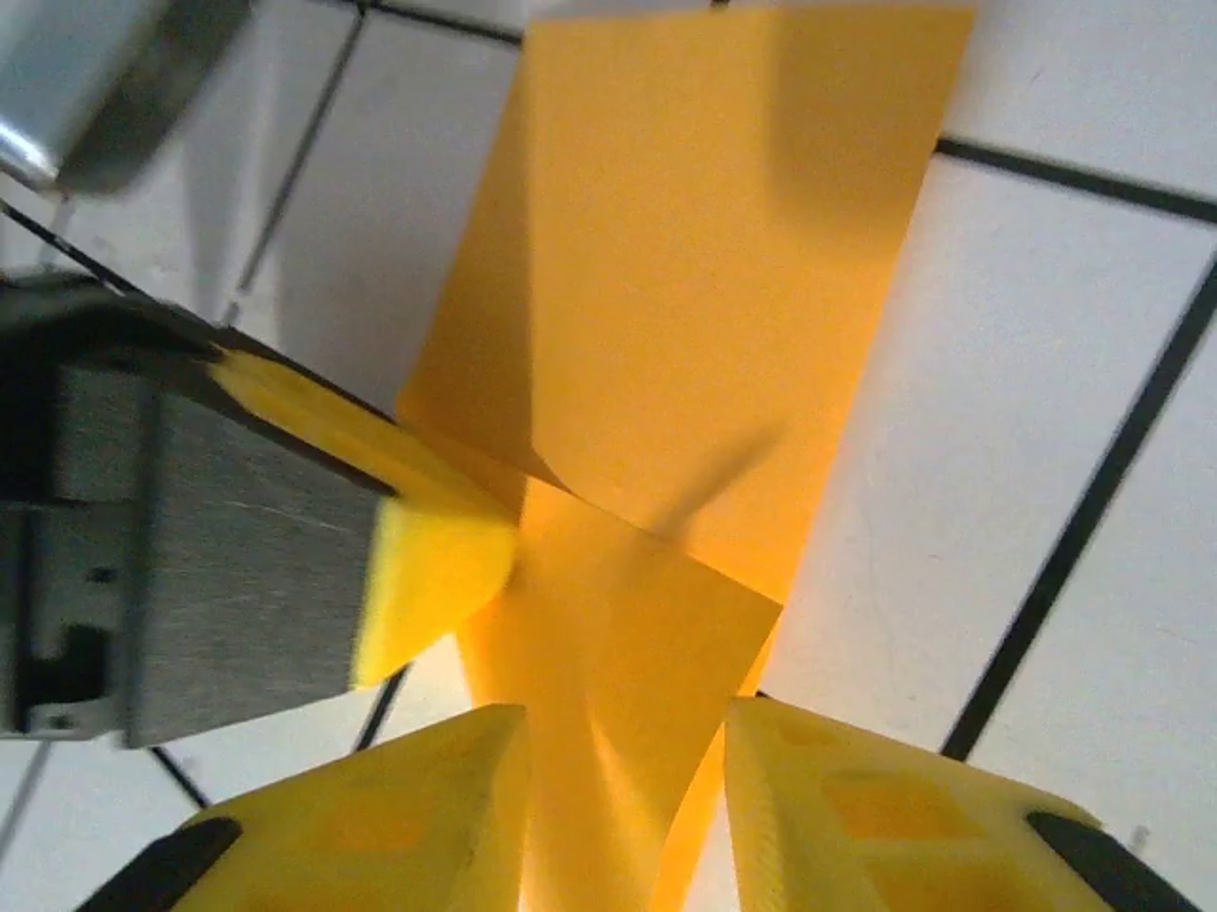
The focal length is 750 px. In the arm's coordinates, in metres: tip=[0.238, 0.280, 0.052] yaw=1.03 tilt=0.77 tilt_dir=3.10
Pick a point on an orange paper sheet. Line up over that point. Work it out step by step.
Orange paper sheet: at (660, 304)
Spot straight below the gripper: (723, 703)
Offset right in the picture ≈ -0.010 m
Offset up in the picture ≈ 0.075 m
Picture right, in the arm's axes = (cos(yaw), sin(yaw)) = (cos(1.03), sin(1.03)) = (0.515, 0.857)
Picture up, in the arm's axes = (-sin(yaw), cos(yaw)) = (-0.857, 0.515)
Move = offset right × picture right + offset up × picture up = -0.010 × (0.515, 0.857) + 0.075 × (-0.857, 0.515) = (-0.069, 0.030) m
New position = tip + move = (0.238, 0.280) + (-0.069, 0.030) = (0.169, 0.310) m
Distance to move = √((-0.069)² + 0.030²) = 0.075 m
Already lined up (within 0.02 m)? 0.075 ≥ 0.02, so no
